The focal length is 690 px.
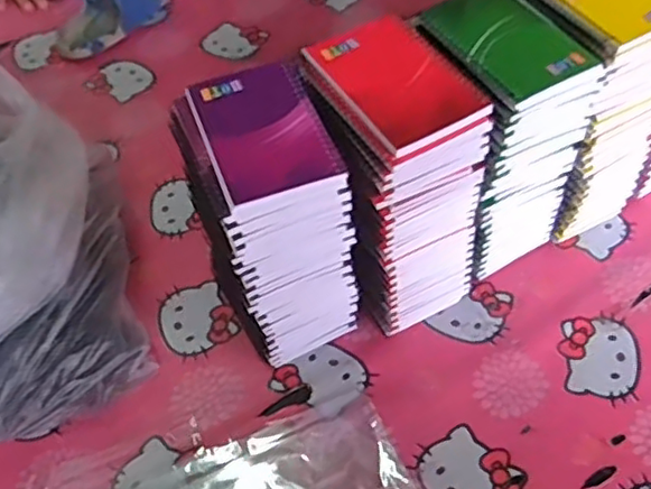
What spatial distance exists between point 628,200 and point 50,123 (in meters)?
0.597

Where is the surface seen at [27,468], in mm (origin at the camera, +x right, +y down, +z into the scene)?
(-267, 202, 616)

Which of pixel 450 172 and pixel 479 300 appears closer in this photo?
pixel 450 172

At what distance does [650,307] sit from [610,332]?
0.174 feet

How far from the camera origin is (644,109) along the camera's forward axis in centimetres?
63.1

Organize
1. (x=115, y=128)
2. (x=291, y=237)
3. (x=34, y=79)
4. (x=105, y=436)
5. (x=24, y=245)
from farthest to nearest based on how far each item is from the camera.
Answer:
(x=34, y=79) > (x=115, y=128) > (x=105, y=436) > (x=24, y=245) > (x=291, y=237)

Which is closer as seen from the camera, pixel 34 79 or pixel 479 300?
pixel 479 300

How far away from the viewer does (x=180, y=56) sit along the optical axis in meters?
0.978

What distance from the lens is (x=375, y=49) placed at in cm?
55.0

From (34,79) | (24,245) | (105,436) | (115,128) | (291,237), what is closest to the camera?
(291,237)

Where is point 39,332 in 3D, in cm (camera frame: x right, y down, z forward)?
(-24.7, 7.8, 60.5)

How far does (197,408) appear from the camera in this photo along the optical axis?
0.640m

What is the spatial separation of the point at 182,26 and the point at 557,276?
636 millimetres

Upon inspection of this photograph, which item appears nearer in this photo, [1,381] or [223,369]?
[1,381]

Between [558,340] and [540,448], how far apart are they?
0.113 meters

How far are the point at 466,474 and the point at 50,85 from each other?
749 millimetres

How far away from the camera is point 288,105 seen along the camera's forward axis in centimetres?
52.1

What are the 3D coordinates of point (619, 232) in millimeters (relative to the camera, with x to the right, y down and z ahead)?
(311, -10, 729)

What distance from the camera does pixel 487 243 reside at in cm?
65.2

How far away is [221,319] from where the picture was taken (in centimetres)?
69.5

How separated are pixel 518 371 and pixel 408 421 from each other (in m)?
0.113

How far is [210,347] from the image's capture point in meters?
0.679

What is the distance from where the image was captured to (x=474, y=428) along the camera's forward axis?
0.602 m
